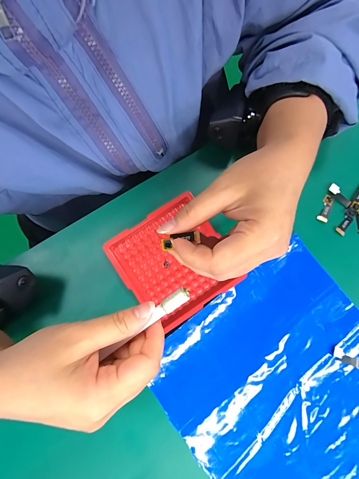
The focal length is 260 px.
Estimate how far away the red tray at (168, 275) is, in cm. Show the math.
Endpoints: (144, 219), (203, 306)
Physical size ≈ 10.1 cm
Size in the image = √((203 − 144)² + (306 − 219)²) = 105 px
Depth = focal length × physical size ÷ size in the image = 260 × 10.1 ÷ 105 = 25.0 cm
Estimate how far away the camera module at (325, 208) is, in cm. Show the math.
Endpoints: (331, 195), (321, 221)
Physical size ≈ 2.8 cm
Size in the image = √((331 − 321)² + (221 − 195)²) = 28 px
Depth = focal length × physical size ÷ size in the image = 260 × 2.8 ÷ 28 = 26.0 cm
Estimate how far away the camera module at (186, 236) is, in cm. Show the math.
Endpoints: (161, 244), (200, 235)
Physical size ≈ 2.9 cm
Size in the image = √((200 − 161)² + (244 − 235)²) = 40 px
Depth = focal length × physical size ÷ size in the image = 260 × 2.9 ÷ 40 = 18.9 cm
